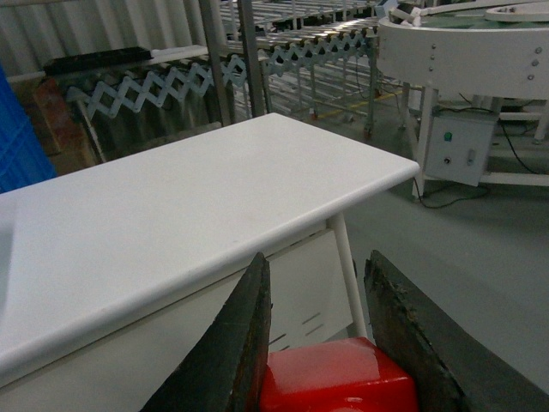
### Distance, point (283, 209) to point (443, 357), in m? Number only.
0.486

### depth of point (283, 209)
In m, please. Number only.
0.547

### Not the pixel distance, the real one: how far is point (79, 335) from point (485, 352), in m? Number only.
0.434

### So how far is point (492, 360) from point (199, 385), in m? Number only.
0.053

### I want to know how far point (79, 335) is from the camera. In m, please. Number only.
0.389

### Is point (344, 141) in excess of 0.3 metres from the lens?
Yes

